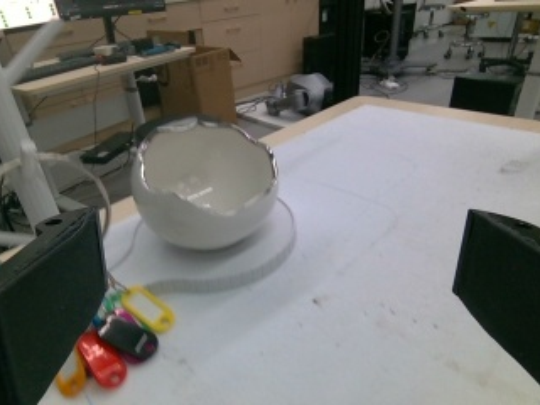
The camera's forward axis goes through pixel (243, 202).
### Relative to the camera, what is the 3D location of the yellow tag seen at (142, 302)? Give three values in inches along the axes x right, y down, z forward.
-3.3, 3.3, 11.9

